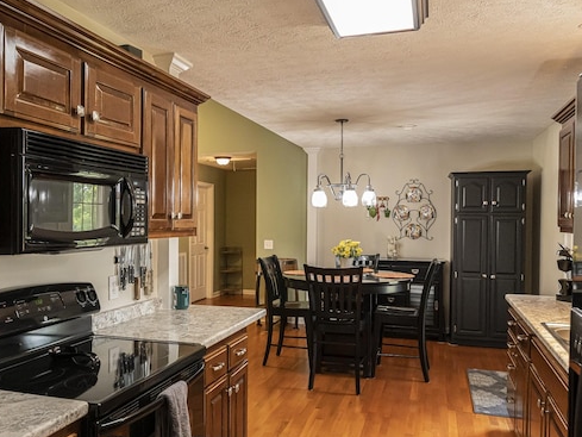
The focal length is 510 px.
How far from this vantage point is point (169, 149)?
253 centimetres

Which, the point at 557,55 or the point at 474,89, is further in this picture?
the point at 474,89

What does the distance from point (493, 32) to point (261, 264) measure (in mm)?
2990

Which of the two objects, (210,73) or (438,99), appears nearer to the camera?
(210,73)

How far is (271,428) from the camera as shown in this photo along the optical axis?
3.40m

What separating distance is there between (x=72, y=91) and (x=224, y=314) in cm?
138

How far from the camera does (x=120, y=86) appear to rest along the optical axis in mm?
2159

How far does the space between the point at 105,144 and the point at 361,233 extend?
4.89 m

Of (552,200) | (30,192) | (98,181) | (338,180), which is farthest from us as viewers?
(338,180)

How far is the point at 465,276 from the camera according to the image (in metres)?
5.77

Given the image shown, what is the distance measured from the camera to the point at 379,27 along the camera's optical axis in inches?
92.7

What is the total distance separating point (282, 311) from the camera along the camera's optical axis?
477 centimetres

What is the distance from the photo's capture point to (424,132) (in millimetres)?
5567

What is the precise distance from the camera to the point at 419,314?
445cm

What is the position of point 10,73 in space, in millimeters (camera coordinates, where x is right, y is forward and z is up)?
(-907, 1602, 469)

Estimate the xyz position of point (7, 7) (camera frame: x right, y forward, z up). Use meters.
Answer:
(-0.90, 1.57, 0.67)

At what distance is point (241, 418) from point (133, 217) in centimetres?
119

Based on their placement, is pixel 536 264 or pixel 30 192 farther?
pixel 536 264

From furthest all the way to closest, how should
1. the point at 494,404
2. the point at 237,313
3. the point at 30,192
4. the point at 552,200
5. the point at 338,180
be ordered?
1. the point at 338,180
2. the point at 552,200
3. the point at 494,404
4. the point at 237,313
5. the point at 30,192

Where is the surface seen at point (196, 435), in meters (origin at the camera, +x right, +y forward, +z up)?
(-0.39, 2.05, -0.89)

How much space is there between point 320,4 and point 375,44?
816 millimetres

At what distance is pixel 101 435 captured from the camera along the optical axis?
1.46m

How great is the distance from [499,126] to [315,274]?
257 centimetres
